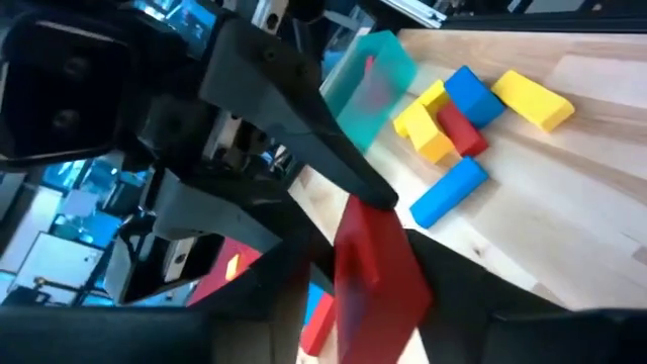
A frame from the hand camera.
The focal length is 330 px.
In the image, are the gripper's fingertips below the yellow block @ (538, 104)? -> Yes.
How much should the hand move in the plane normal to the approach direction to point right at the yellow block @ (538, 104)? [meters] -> Right: 0.16 meters, up: 0.03 meters.
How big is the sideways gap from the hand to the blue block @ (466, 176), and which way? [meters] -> Right: 0.11 meters.
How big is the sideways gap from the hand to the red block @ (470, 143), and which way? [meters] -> Right: 0.12 meters.
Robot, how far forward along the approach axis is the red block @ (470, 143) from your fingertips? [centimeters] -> 20 centimeters.
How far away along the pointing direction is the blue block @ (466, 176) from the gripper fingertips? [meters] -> 0.17 meters.
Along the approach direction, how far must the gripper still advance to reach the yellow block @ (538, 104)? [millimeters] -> 170 millimeters.
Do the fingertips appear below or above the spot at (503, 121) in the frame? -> Below.
